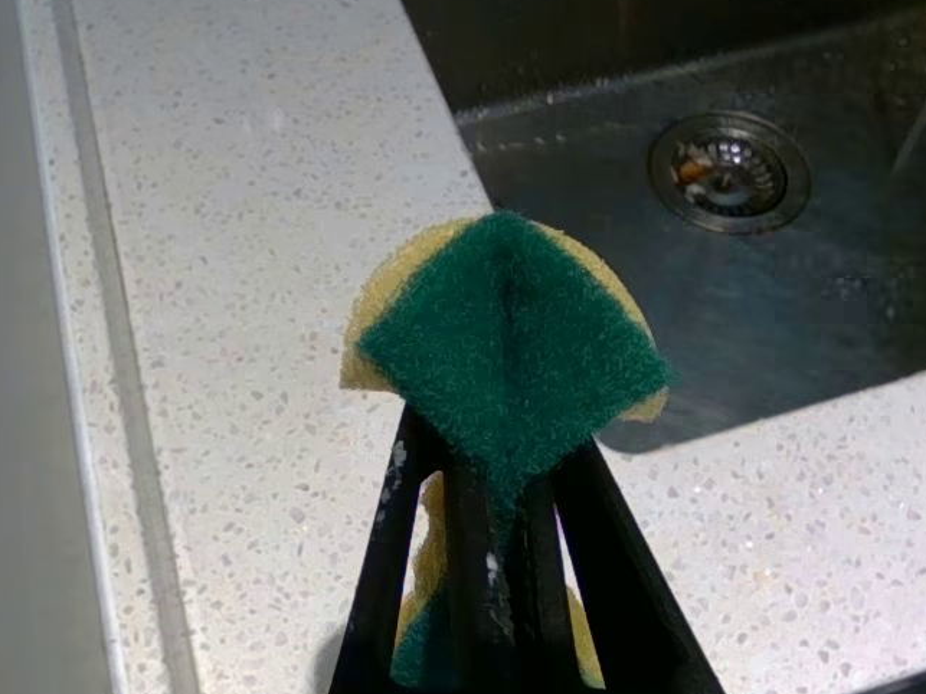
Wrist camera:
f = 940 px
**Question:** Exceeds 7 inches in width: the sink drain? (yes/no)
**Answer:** No

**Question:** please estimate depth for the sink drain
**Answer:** From the look of it, the sink drain is 27 inches from the camera.

